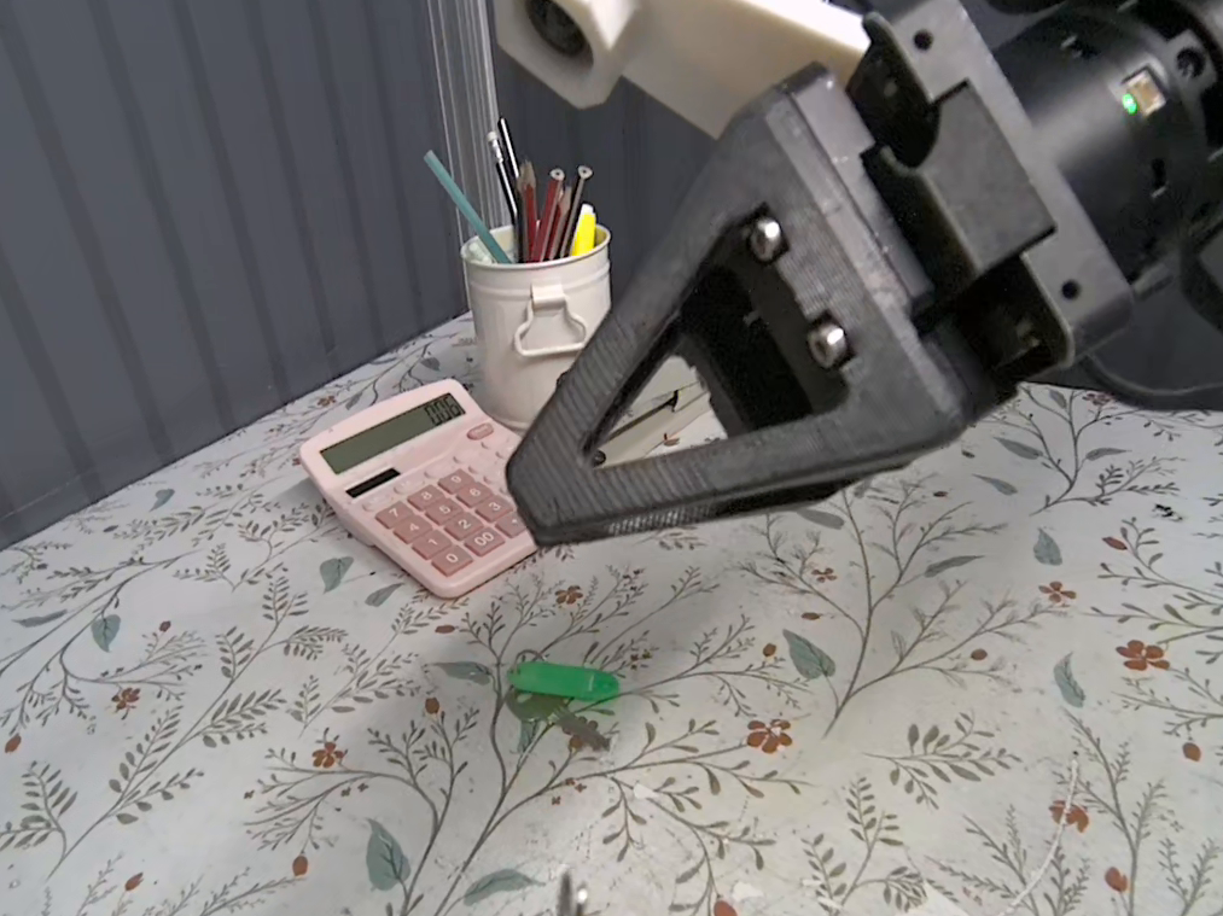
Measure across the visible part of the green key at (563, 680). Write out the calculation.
True size ≈ 4.7 cm
Edges: (512, 672), (620, 690)
Size in pixels = √((620 - 512)² + (690 - 672)²) = 109 px
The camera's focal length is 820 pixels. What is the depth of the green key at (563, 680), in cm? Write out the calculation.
Depth = focal length × true size / size in pixels = 820 × 4.7 / 109 = 35.4 cm
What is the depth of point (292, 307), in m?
0.662
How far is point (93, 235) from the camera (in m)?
0.528
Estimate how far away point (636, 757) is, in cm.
32.3
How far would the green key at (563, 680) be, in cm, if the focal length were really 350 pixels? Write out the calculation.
Depth = focal length × true size / size in pixels = 350 × 4.7 / 109 = 15.1 cm
